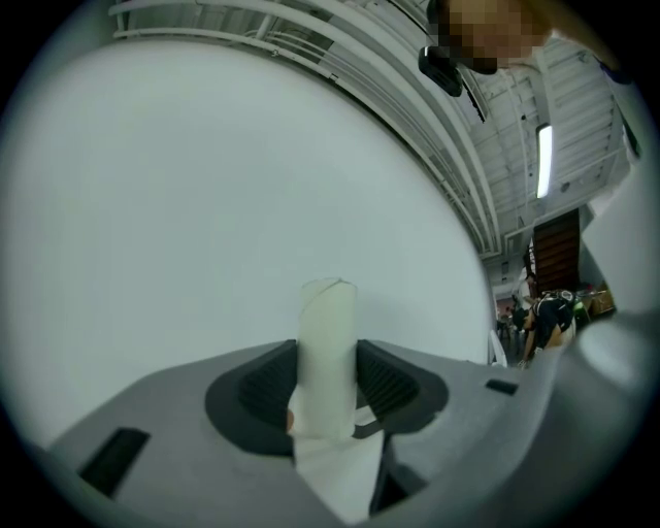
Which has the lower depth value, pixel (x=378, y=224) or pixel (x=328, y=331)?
pixel (x=328, y=331)
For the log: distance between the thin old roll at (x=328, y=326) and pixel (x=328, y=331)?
0.004 m
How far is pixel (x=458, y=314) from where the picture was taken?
0.679 m
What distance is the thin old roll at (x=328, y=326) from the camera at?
0.105 m
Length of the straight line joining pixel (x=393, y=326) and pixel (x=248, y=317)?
0.312 m
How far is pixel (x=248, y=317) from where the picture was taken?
0.188 m
